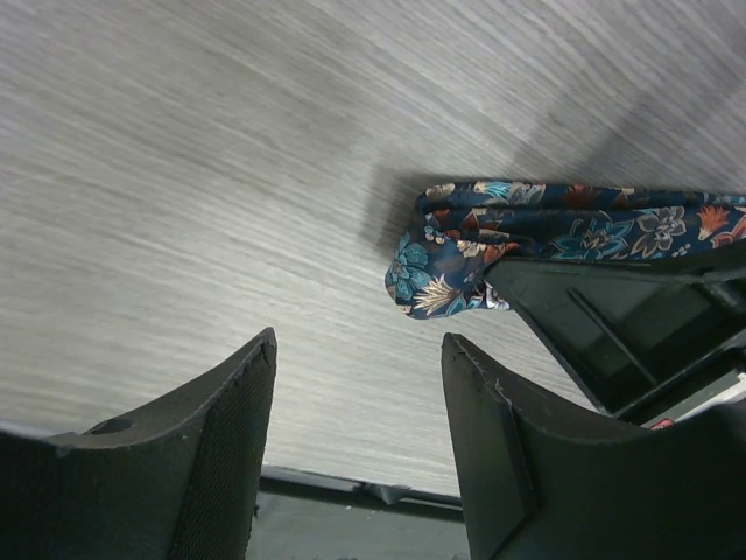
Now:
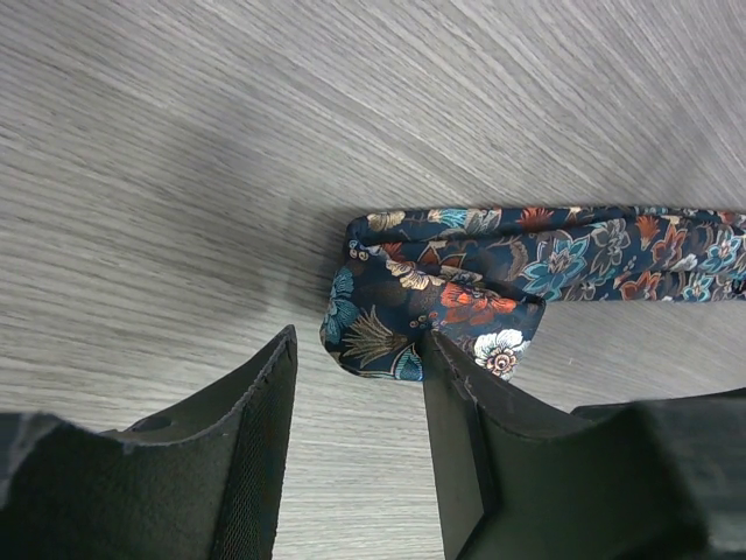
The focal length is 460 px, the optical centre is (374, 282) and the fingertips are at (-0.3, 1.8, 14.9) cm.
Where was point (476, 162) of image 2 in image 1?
[536, 135]
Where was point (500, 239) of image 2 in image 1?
[537, 211]
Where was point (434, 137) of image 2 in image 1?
[496, 111]
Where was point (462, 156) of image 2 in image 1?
[522, 130]
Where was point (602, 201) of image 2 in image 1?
[672, 181]
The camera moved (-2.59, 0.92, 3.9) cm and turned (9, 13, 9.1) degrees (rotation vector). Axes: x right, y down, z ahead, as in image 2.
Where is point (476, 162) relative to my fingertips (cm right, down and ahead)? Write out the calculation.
Same point in image 1: (536, 135)
Lens distortion: small
Corrected for the turn = (536, 135) rotated by (-9, -13, -9.1) degrees = (405, 203)
Shift in x = 405 - 476 = -71 px
Pixels from centre = 405 - 374 = 31 px
Depth = (focal length · move right - pixels from centre · move ahead) / shift = (460 · (-2.59) - 31 · 3.9) / (-71) = (-1191.4 - 120.9) / (-71) = -1312.3 / (-71) = 18.5 cm
Right of the camera = (x - centre x) · depth / focal length = (476 - 374) · 18.5 / 460 = 4.1 cm
Down from the camera = (y - centre y) · depth / focal length = (162 - 282) · 18.5 / 460 = -4.8 cm
Offset = (right, down, depth) - fingertips = (4.1, -4.8, 18.5) - (-0.3, 1.8, 14.9) = (4.4, -6.6, 3.6) cm
Between the fingers? no
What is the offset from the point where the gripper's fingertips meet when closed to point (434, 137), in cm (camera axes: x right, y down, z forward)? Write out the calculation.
Same point in image 1: (496, 111)
Lens distortion: small
Corrected for the turn = (496, 111) rotated by (-9, -13, -9.1) degrees = (365, 185)
Shift in x = 365 - 434 = -69 px
Pixels from centre = 365 - 374 = -9 px
Depth = (focal length · move right - pixels from centre · move ahead) / shift = (460 · (-2.59) - (-9) · 3.9) / (-69) = (-1191.4 - (-35.1)) / (-69) = -1156.3 / (-69) = 16.8 cm
Right of the camera = (x - centre x) · depth / focal length = (434 - 374) · 16.8 / 460 = 2.2 cm
Down from the camera = (y - centre y) · depth / focal length = (137 - 282) · 16.8 / 460 = -5.3 cm
Offset = (right, down, depth) - fingertips = (2.2, -5.3, 16.8) - (-0.3, 1.8, 14.9) = (2.5, -7.1, 1.9) cm
Between the fingers? no
